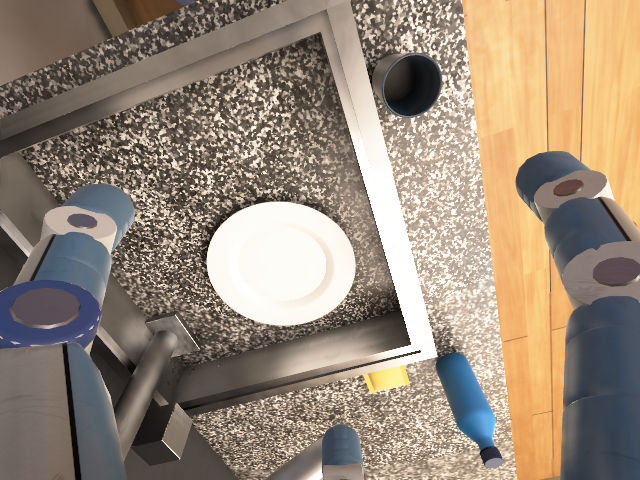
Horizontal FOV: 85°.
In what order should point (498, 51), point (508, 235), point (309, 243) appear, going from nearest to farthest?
1. point (309, 243)
2. point (498, 51)
3. point (508, 235)

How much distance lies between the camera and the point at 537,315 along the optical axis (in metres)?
1.89

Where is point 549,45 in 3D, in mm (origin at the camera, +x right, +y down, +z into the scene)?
(827, -701, 1264)

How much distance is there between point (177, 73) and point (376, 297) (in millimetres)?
488

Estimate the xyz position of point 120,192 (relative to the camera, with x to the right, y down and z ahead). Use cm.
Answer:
(-6.4, -1.5, 11.2)

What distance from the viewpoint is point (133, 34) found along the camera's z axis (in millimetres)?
455

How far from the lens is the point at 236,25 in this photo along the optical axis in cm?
37.0

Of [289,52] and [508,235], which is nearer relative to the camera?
[289,52]

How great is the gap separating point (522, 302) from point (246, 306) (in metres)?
1.70

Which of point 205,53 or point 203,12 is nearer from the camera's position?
point 205,53

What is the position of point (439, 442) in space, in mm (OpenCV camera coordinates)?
(310, 525, 909)

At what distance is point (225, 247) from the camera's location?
59.4 centimetres

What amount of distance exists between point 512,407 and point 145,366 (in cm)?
243.5

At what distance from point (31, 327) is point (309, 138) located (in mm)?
493

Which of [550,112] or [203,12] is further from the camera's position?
[550,112]

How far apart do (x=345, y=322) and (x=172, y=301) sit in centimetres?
33.8

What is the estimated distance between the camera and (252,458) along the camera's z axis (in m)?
0.93

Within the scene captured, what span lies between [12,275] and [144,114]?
0.33 m

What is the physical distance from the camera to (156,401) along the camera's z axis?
0.66m

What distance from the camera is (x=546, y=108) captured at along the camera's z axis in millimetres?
1370

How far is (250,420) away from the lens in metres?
0.85

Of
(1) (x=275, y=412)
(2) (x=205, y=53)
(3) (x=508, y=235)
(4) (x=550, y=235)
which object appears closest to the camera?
(4) (x=550, y=235)

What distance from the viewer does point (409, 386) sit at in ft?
2.62
